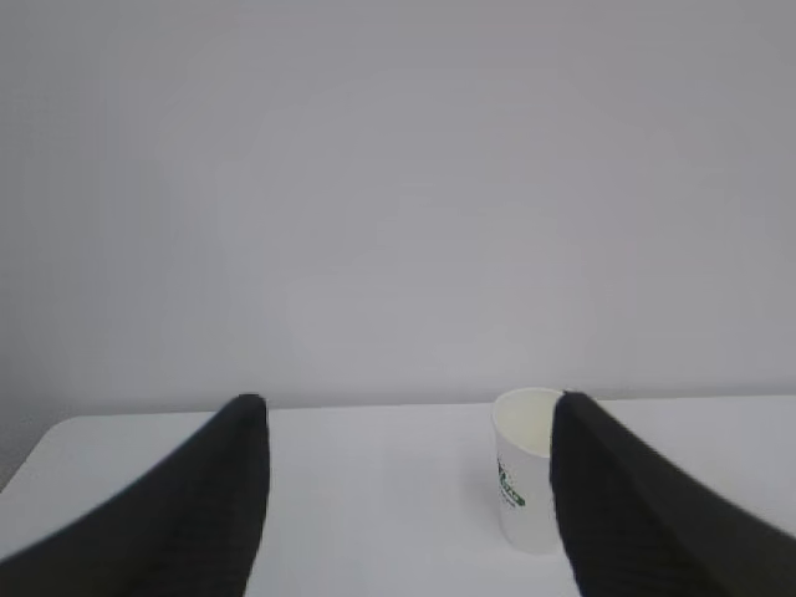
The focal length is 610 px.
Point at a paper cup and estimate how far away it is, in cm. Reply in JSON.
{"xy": [525, 465], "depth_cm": 46.6}
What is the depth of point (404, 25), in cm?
53.6
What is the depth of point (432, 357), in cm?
70.0
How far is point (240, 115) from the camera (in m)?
0.571
